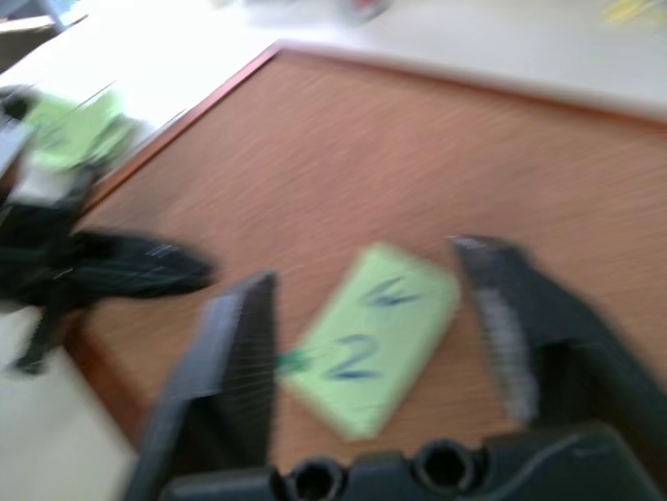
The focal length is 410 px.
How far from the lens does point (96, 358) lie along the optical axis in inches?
8.58

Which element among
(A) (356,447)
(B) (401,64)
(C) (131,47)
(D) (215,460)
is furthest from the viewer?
(C) (131,47)

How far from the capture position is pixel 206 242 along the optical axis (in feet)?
0.811

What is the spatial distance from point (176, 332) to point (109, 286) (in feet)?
0.146

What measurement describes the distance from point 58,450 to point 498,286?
0.228 meters

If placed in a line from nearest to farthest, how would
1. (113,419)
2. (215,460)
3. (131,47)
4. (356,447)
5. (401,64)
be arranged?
(215,460) → (356,447) → (113,419) → (401,64) → (131,47)

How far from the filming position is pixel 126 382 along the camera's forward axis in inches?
8.08

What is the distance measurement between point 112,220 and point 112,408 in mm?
136

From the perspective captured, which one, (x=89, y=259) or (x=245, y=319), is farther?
(x=89, y=259)

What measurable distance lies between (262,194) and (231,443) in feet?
0.679

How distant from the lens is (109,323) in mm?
229

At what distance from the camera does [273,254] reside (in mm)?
231

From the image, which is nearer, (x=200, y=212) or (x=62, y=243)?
(x=62, y=243)

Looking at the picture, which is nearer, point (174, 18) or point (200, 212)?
point (200, 212)

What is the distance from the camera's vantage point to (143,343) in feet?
0.704

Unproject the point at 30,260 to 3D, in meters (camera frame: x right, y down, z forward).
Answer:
(-0.150, 0.005, 0.204)

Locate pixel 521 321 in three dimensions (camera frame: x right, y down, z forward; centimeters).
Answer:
(3.4, 1.3, 7.2)

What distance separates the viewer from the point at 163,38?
0.490 metres

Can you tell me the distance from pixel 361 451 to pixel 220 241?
0.464ft

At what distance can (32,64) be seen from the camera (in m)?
0.537

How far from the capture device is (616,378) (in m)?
0.062

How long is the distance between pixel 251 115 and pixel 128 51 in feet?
0.920

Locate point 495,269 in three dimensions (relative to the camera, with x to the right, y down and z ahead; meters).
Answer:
(0.032, 0.004, 0.080)
